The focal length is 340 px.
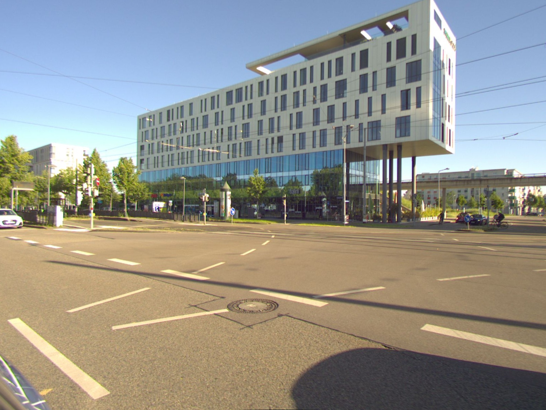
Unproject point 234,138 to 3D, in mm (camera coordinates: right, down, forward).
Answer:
(-7417, -12582, 66536)

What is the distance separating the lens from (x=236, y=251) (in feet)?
37.9

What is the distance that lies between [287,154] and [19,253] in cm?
4847

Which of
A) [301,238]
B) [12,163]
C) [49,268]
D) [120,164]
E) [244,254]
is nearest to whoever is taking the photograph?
[49,268]

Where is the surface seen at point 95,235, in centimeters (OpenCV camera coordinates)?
(-982, 161, 1909)

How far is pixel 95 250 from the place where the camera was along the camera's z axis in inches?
492

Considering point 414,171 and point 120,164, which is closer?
point 120,164

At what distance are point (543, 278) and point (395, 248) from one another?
5556mm

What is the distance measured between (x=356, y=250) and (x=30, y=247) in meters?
12.5

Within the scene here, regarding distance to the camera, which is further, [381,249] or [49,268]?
[381,249]

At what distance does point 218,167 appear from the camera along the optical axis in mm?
69410

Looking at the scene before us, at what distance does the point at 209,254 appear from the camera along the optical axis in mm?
10886

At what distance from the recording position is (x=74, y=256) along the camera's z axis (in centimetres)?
1084

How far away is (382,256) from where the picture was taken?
34.0 ft

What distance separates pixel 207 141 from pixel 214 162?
4.82 meters

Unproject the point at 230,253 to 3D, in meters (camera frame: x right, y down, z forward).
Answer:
(-1.41, 1.56, 11.27)

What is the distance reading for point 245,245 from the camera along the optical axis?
13.6 metres

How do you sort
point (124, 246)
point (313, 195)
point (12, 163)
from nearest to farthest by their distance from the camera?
point (124, 246) → point (12, 163) → point (313, 195)

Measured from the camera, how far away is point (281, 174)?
5878 centimetres

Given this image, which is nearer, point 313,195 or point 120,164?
point 120,164

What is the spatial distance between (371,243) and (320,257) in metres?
4.77

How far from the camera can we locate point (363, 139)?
48755mm

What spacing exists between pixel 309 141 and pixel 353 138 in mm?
7728
